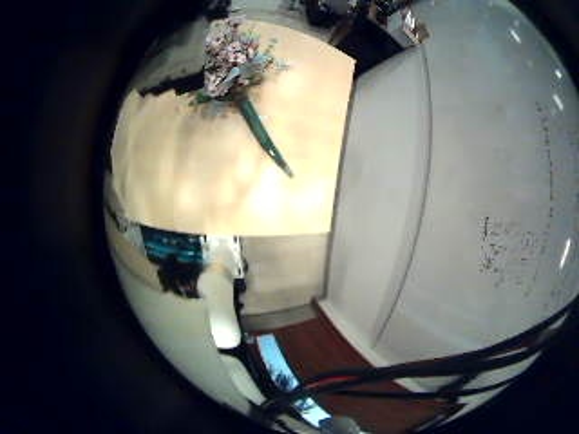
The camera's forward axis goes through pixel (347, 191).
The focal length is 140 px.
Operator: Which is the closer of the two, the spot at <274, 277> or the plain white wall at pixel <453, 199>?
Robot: plain white wall at pixel <453, 199>
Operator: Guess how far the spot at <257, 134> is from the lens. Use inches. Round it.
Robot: 12
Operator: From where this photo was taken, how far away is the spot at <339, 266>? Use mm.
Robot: 1175
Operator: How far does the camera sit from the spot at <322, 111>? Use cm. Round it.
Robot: 43
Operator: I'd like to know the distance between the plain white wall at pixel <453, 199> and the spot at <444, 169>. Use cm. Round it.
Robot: 16
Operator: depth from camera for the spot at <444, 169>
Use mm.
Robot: 570
